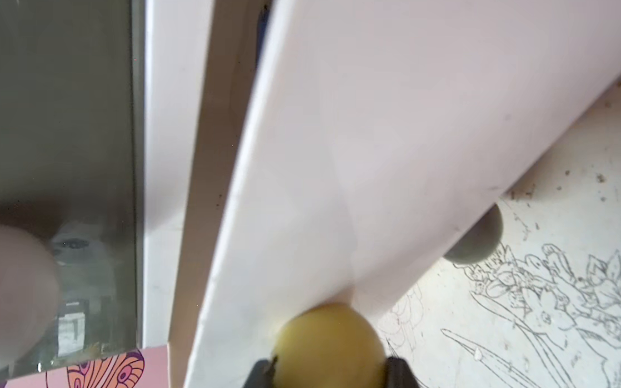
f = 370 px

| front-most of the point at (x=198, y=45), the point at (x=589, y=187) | The point at (x=198, y=45). |
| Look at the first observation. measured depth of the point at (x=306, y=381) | 8.8 centimeters. |
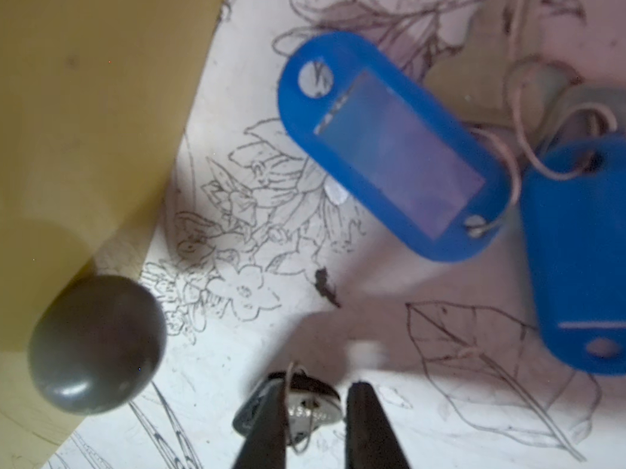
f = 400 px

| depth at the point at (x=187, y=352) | 14.1 centimeters. |
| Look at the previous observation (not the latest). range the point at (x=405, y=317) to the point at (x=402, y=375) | 15.9 centimeters. |
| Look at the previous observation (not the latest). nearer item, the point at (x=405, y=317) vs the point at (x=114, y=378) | The point at (x=405, y=317). |
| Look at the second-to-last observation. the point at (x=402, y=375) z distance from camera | 8.7 centimeters. |
